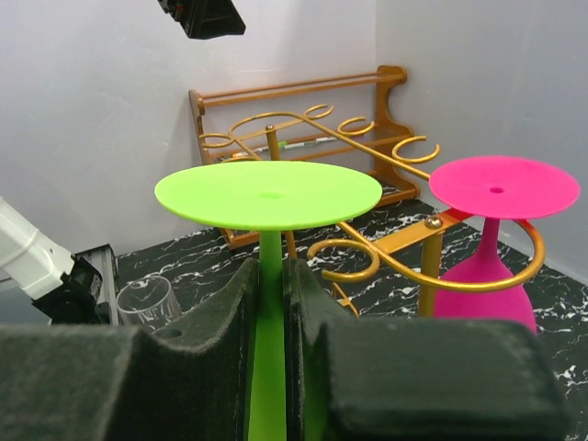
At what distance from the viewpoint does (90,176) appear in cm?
75.5

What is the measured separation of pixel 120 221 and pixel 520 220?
820mm

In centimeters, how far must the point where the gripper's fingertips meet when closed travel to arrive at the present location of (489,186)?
14.0

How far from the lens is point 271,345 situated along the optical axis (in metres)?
0.122

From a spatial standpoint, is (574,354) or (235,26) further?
(574,354)

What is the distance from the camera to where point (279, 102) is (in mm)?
854

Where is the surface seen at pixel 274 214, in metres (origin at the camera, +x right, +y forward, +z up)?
(-0.006, 0.102, 0.003)

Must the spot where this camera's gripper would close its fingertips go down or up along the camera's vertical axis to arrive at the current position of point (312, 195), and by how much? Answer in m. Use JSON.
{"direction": "up", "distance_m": 0.026}

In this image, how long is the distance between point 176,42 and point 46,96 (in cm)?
26.4

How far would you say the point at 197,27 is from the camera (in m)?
0.405

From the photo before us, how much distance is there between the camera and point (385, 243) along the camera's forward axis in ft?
0.601

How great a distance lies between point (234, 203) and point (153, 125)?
2.425 feet

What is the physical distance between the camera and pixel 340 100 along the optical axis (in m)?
0.921

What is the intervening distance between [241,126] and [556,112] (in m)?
0.611

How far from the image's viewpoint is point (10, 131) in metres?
0.666

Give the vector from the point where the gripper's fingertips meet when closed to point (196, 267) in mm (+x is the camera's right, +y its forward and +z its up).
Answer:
(-192, 584, -72)

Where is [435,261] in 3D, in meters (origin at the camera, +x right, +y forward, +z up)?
(0.078, 0.200, -0.021)

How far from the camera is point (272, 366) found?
0.120 metres

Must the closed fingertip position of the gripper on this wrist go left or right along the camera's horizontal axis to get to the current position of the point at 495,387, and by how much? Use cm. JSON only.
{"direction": "right", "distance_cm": 2.5}

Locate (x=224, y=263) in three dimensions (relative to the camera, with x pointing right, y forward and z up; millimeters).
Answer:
(-143, 740, -80)

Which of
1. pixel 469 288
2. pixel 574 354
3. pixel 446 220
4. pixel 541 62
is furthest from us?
pixel 541 62

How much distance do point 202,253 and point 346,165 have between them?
1.491ft

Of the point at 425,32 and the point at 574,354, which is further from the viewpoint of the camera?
the point at 425,32

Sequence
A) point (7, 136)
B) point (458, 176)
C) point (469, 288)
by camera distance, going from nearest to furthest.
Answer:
1. point (469, 288)
2. point (458, 176)
3. point (7, 136)

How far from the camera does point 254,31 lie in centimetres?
76.8

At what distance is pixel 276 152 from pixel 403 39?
627mm
